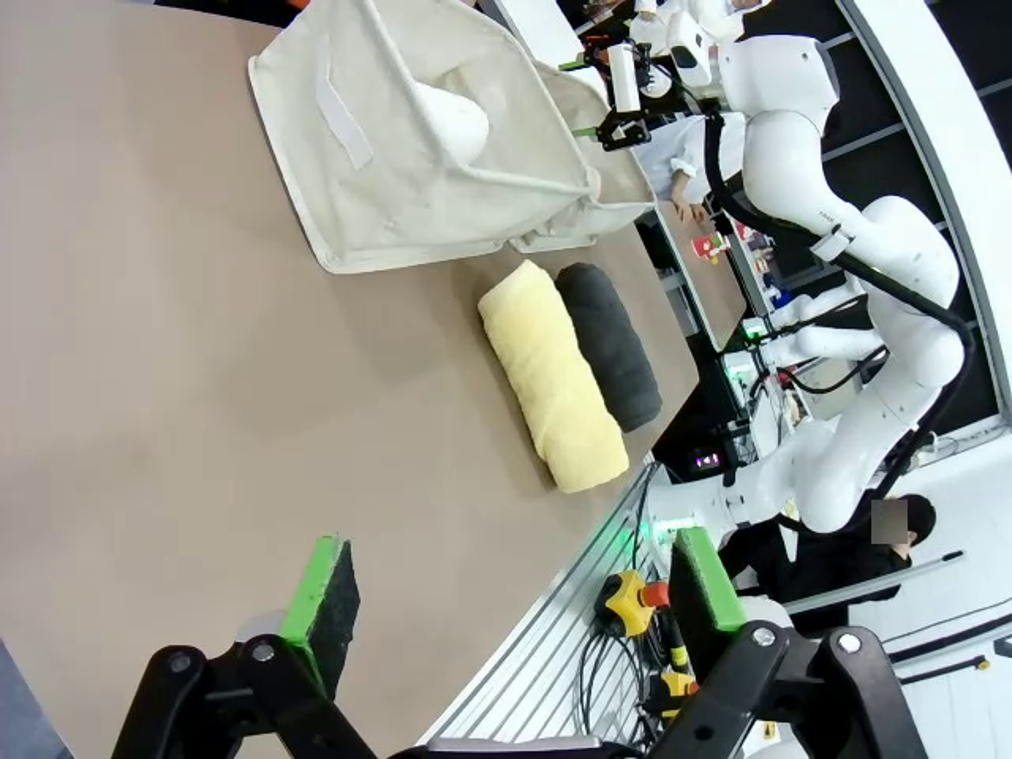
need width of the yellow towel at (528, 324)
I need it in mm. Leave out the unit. 72
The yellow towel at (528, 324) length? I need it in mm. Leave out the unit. 209
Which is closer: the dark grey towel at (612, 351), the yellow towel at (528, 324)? yellow towel
